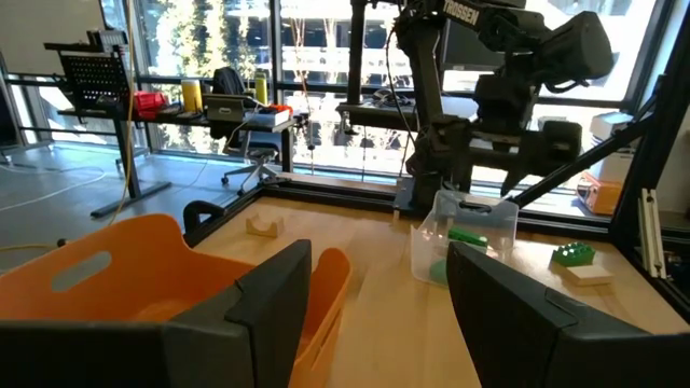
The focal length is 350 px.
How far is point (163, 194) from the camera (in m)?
3.023
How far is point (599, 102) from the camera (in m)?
3.003
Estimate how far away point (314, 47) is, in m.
3.219
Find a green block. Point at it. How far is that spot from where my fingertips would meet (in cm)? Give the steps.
Where the fingertips would meet: at (380, 258), depth ≈ 11.0 cm
Green block: at (574, 254), depth ≈ 57.5 cm
Ahead = object depth − fingertip depth = 57.5 − 11.0 = 46.5 cm
Right of the fingertips ≈ 36.6 cm
Down from the fingertips ≈ 7.7 cm
Total distance = √(ahead² + right² + down²) = √(46.5² + 36.6² + 7.7²) = 59.7 cm
